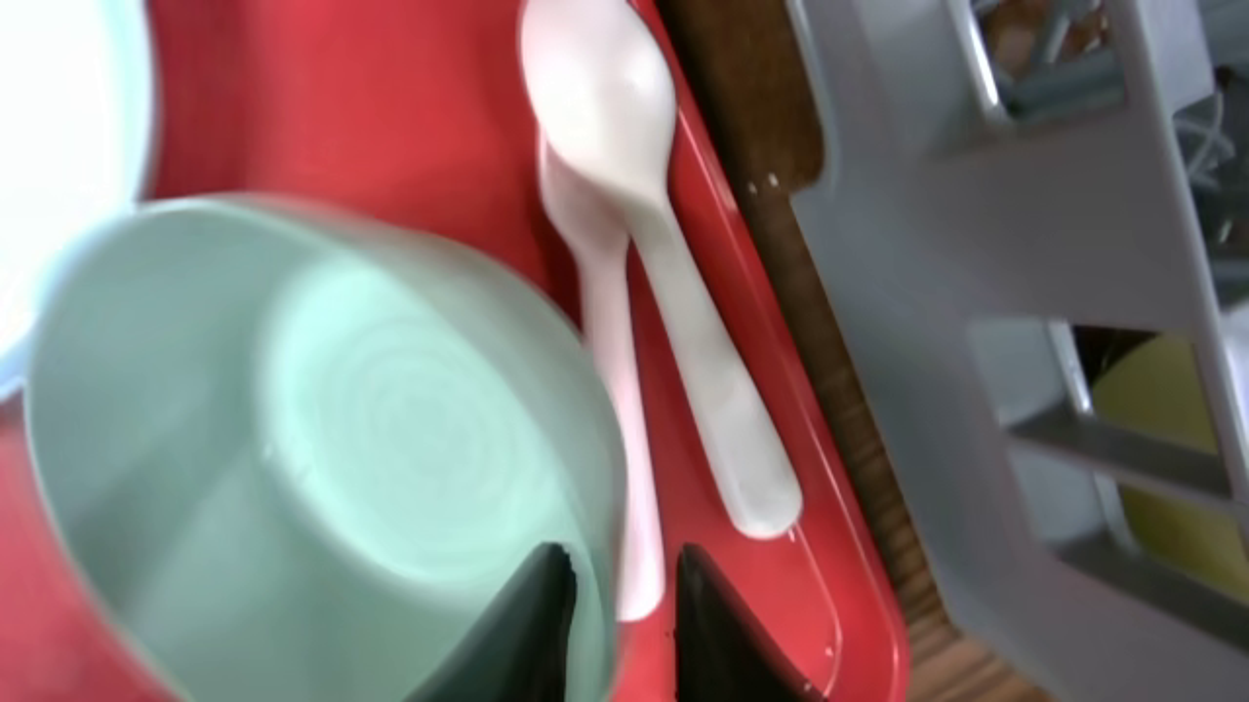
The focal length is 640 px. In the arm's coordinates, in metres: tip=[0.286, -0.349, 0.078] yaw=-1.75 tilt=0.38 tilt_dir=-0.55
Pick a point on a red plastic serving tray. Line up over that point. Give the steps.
Red plastic serving tray: at (344, 104)
Going straight down, the gripper lands at: (578, 441)
Offset right in the image ≈ -0.059 m
Offset up in the image ≈ 0.089 m
Image right, in the arm's axes = (cos(yaw), sin(yaw)) = (cos(-1.75), sin(-1.75)) = (-0.178, -0.984)
Image up, in the arm's axes = (-sin(yaw), cos(yaw)) = (0.984, -0.178)
Move = offset right × image right + offset up × image up = -0.059 × (-0.178, -0.984) + 0.089 × (0.984, -0.178) = (0.098, 0.042) m
Goal = tip + move = (0.286, -0.349) + (0.098, 0.042) = (0.384, -0.307) m
Distance to move = √(0.098² + 0.042²) = 0.107 m
Lined up before moving (within 0.02 m)? 0.107 ≥ 0.02, so no
